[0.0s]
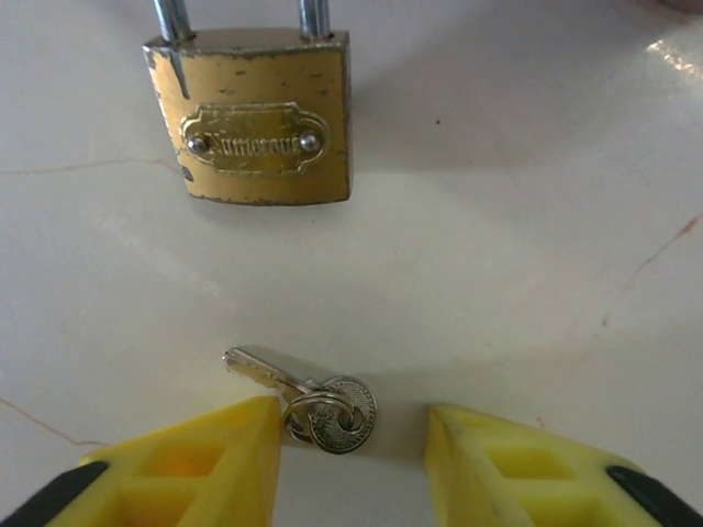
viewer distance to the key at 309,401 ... 3.5 inches
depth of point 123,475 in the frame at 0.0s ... 2.4 inches
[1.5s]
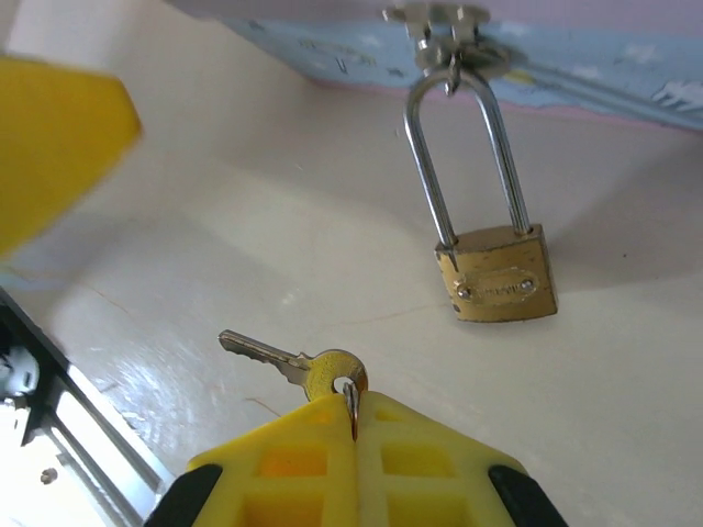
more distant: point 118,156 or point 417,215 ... point 417,215
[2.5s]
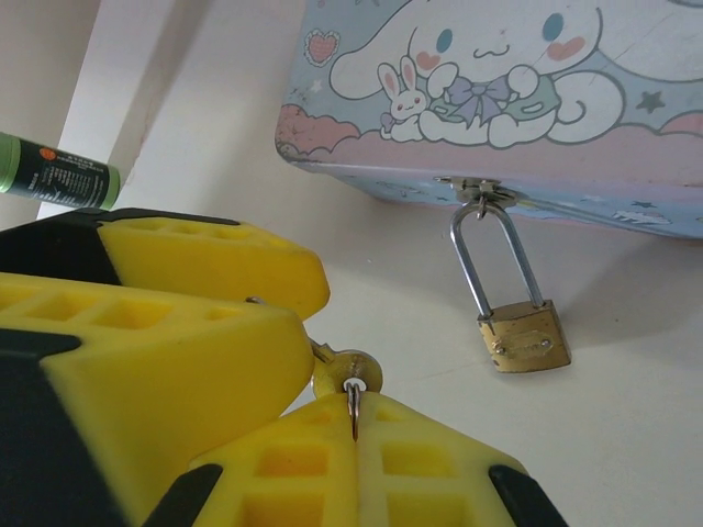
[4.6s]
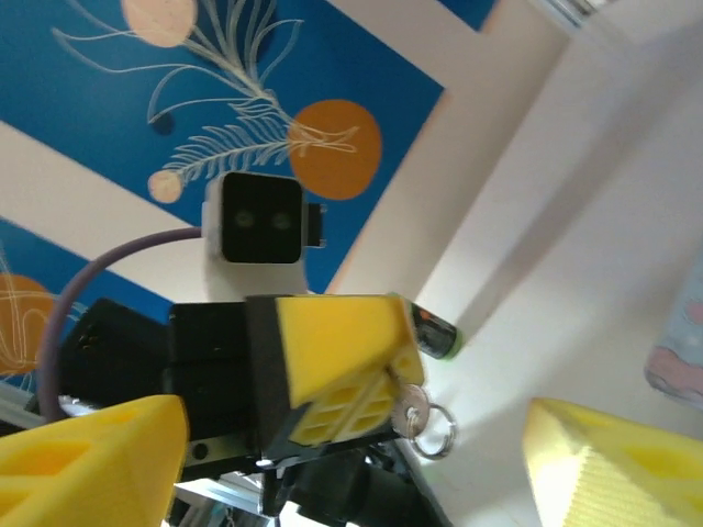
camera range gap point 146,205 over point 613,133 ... 7.0 inches
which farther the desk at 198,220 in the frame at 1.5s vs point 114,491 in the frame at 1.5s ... point 114,491 in the frame at 1.5s
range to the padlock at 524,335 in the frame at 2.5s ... 6.7 inches
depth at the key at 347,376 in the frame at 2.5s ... 3.6 inches
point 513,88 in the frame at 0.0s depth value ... 3.0 inches
